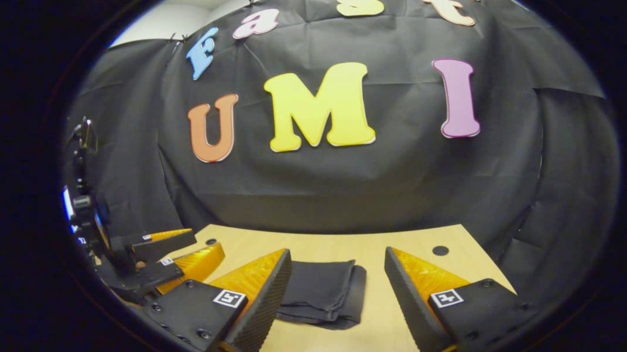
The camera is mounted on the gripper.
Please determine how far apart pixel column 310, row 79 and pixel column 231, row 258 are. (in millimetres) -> They're about 729 mm apart.
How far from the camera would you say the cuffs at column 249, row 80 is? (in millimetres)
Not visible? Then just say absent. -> absent
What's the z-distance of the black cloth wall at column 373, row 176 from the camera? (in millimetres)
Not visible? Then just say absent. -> Maybe 562 mm.
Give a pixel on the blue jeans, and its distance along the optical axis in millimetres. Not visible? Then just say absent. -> absent
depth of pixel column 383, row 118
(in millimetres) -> Maybe 512 mm.
